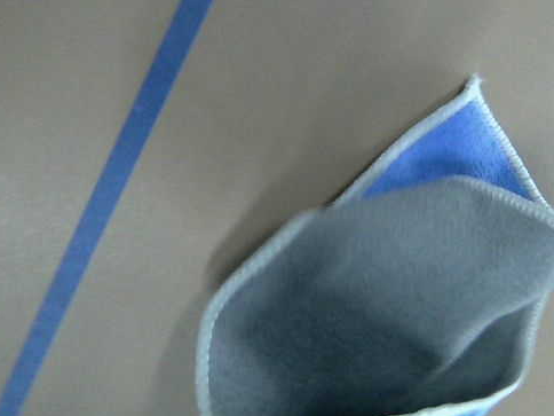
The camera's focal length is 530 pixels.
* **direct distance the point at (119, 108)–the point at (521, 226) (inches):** 7.2
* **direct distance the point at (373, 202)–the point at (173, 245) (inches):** 3.5
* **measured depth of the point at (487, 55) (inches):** 8.9
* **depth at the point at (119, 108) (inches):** 7.7
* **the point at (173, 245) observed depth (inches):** 8.7
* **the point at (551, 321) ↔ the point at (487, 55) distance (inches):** 6.1
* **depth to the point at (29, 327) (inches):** 8.5
